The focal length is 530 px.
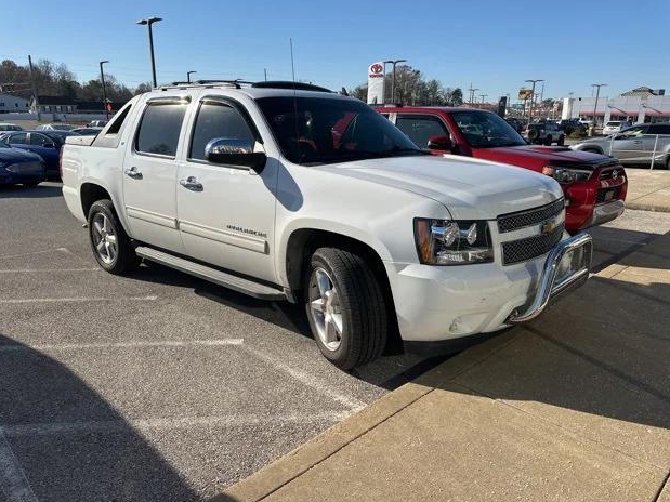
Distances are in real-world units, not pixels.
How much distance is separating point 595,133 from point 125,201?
191 ft

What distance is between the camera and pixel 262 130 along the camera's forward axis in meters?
3.93

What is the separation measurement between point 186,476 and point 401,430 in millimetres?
1117

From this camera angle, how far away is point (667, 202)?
34.5 ft

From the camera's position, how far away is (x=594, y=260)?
6.54 m

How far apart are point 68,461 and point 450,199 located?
8.03 ft

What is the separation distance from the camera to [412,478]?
2.47 metres

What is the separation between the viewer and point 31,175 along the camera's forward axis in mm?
13196

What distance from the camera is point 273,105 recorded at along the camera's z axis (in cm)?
411

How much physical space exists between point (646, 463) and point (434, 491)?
1.09m

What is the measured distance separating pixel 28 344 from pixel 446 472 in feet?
10.7

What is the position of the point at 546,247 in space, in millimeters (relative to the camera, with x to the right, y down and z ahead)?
(1385, -25, 3489)

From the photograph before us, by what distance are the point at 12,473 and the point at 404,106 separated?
696 centimetres

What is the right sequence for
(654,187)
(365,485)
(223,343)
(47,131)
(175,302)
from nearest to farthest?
1. (365,485)
2. (223,343)
3. (175,302)
4. (654,187)
5. (47,131)

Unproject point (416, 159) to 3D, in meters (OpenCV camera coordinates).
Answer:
(0.63, -0.71, 4.10)

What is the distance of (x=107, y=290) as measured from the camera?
531cm

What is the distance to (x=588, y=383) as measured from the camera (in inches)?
131

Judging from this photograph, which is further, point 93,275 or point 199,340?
point 93,275

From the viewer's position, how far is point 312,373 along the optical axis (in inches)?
143

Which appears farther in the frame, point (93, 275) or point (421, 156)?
point (93, 275)

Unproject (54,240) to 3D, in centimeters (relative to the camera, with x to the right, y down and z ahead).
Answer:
(-400, -15, 757)

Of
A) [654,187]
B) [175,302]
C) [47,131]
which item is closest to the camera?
[175,302]

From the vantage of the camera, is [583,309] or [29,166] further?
[29,166]
